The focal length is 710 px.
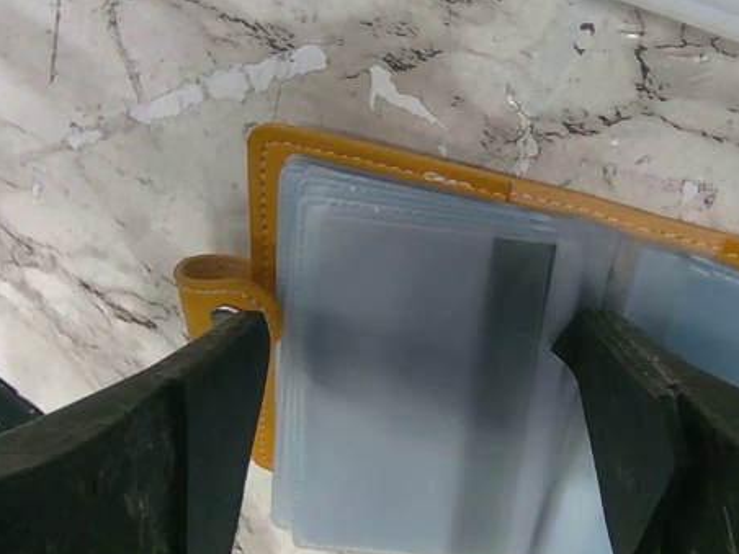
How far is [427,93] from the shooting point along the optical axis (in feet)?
0.487

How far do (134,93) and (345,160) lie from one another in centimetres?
6.7

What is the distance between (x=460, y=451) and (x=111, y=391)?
90 mm

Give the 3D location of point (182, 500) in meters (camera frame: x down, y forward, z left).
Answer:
(0.031, 0.105, 0.026)

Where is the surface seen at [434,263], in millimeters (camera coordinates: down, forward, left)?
(-3, 149, -14)

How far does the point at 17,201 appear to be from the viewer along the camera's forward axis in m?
0.229

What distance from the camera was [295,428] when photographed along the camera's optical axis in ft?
0.585

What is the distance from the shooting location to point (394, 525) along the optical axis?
183 millimetres

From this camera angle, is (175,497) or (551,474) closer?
(175,497)

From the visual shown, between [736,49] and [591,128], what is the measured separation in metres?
0.030

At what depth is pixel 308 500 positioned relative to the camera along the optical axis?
0.186m

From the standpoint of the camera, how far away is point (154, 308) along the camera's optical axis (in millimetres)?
217

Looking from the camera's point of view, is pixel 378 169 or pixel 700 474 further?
pixel 378 169

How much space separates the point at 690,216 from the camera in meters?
0.131

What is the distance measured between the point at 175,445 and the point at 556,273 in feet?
0.260

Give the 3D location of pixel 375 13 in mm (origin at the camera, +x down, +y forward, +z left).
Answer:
(-55, 147, -1)

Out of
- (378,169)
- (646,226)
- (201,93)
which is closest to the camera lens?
(646,226)

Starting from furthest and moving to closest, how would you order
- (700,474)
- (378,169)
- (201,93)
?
(201,93), (378,169), (700,474)

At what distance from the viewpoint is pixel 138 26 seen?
0.590 ft

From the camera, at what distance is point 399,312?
0.514ft

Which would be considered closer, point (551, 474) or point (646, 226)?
point (646, 226)

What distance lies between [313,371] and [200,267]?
39mm
